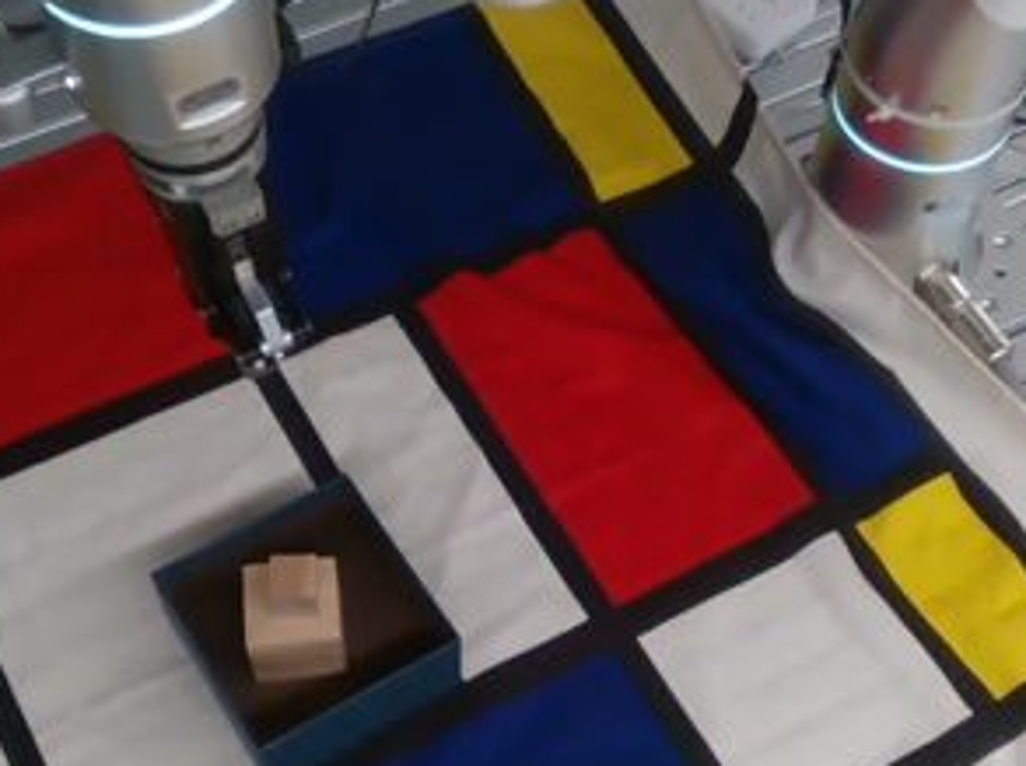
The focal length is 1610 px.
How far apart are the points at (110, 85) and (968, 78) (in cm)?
56.1
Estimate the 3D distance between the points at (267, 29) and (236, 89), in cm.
3.1
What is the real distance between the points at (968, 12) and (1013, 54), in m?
0.053
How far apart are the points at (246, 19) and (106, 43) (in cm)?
6.1
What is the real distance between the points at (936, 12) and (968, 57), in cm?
3.7
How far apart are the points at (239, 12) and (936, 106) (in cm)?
52.1
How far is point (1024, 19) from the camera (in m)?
0.971
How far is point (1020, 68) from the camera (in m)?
1.015
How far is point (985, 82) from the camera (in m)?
1.012
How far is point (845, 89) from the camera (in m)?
1.086
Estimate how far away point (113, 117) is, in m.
0.718
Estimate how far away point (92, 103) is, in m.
0.720
